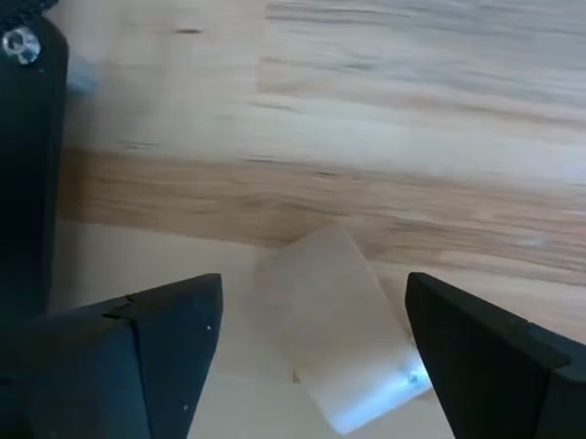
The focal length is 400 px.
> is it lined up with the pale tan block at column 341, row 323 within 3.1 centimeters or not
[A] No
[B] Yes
[B]
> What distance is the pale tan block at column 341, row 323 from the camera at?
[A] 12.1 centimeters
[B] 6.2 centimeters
[A]
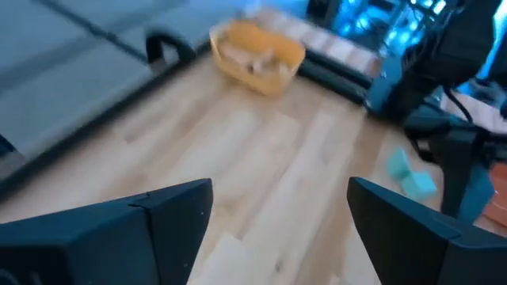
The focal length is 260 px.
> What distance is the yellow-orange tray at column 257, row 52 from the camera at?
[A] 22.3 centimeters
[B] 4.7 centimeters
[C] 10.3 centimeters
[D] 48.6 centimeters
[D]
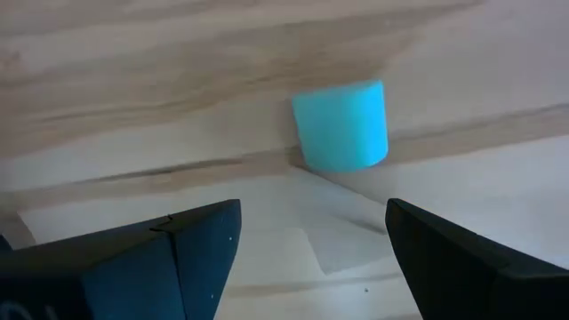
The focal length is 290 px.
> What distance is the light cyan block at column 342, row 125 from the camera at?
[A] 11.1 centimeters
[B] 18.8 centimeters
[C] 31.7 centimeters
[A]
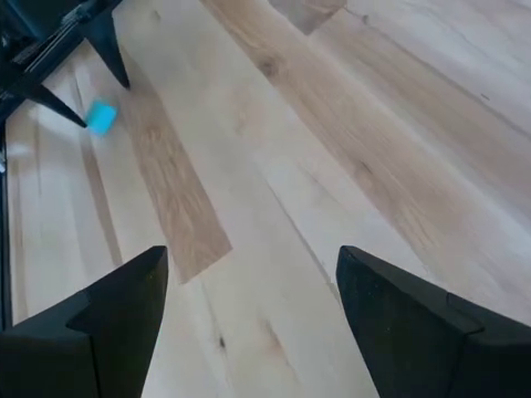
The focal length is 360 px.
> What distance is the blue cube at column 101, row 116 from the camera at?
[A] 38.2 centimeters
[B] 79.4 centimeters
[A]
